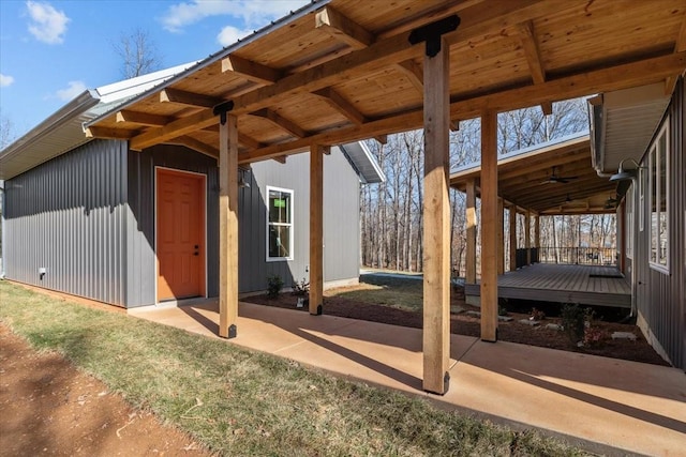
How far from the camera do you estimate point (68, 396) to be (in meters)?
3.10

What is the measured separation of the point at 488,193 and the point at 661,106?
1.90 m

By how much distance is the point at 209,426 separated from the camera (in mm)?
2504

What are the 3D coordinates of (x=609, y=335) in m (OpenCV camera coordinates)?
(3.40, 1.37, 4.68)

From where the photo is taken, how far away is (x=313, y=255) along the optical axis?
5.43 m

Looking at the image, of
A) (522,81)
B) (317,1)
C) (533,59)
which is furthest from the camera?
(522,81)

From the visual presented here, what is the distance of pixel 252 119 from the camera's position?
5258 mm

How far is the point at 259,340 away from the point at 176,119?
326 cm

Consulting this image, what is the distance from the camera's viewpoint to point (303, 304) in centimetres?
661

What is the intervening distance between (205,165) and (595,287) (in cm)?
772

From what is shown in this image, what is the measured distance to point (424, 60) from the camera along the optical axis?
2783 mm

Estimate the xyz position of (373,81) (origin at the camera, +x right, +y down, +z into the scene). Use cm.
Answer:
(34, -162, 404)

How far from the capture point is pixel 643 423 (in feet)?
7.46

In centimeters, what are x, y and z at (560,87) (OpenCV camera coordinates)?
(208, -136, 352)

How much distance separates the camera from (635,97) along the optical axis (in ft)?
11.9

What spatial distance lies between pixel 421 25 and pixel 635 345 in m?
4.22

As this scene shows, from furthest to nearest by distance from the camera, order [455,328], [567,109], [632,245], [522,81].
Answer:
1. [567,109]
2. [632,245]
3. [455,328]
4. [522,81]

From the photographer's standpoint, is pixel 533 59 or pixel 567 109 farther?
pixel 567 109

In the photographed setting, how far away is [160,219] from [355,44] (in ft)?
15.9

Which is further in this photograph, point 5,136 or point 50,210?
point 5,136

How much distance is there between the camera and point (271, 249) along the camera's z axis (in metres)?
8.45

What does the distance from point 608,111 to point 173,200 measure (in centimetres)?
647

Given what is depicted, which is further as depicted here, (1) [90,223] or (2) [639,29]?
(1) [90,223]
